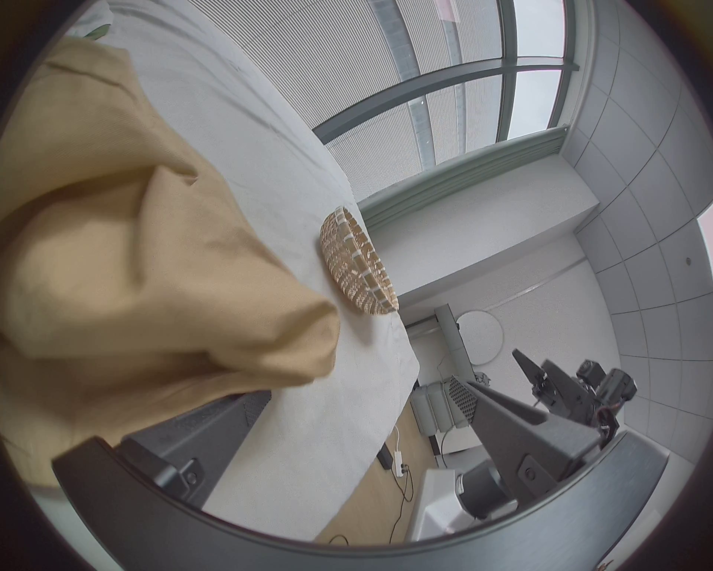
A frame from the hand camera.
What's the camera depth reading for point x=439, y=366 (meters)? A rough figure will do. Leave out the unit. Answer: 2.2
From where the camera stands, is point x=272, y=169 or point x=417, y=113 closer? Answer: point x=272, y=169
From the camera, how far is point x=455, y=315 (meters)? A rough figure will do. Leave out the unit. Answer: 2.3
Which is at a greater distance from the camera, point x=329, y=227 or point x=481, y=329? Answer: point x=481, y=329
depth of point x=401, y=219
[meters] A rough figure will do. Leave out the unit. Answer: 1.9
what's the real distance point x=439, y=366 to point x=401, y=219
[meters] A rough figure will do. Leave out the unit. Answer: 1.8
